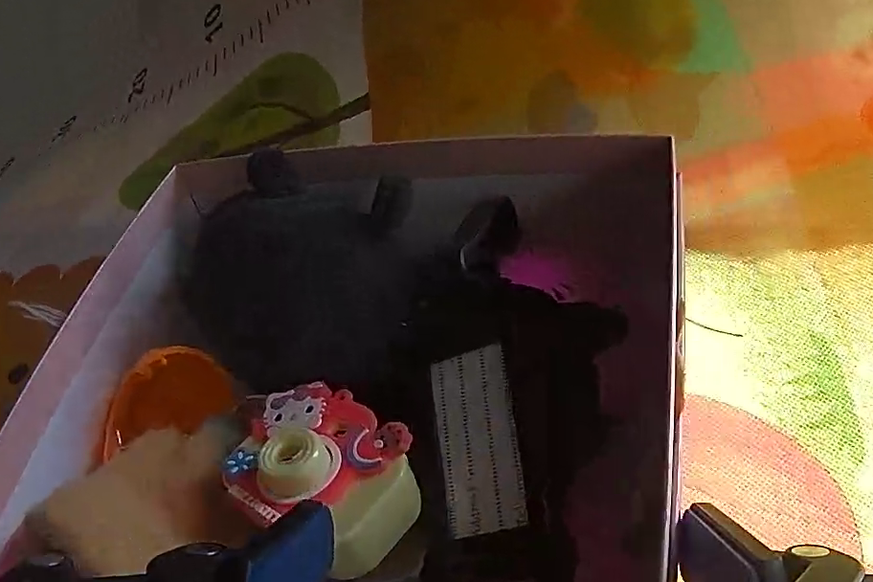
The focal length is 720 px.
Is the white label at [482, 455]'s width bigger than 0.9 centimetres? Yep.
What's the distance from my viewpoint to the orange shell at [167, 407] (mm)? 190 millimetres.
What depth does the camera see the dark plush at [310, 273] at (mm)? 215 millimetres.
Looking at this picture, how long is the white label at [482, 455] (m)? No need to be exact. 0.05 metres.
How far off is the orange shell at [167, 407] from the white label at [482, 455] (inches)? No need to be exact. 4 inches.
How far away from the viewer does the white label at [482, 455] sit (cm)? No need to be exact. 18 centimetres.
